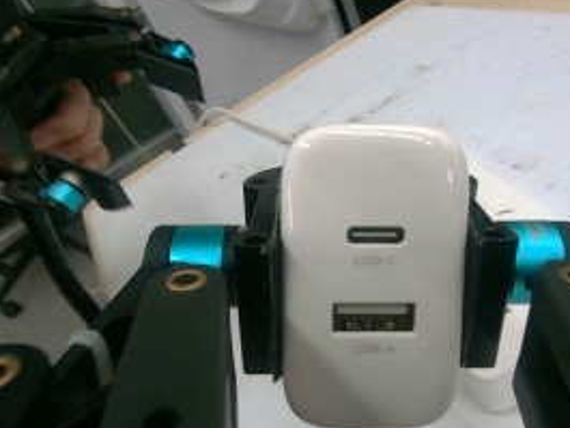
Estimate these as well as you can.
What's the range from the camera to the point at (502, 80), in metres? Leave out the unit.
0.402
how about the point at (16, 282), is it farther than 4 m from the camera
Nope
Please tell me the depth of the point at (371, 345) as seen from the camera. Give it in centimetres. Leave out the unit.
8.8
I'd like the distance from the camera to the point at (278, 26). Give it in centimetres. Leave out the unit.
218.4
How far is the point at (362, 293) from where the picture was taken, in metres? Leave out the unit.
0.087
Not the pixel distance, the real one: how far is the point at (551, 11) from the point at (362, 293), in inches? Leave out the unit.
19.9
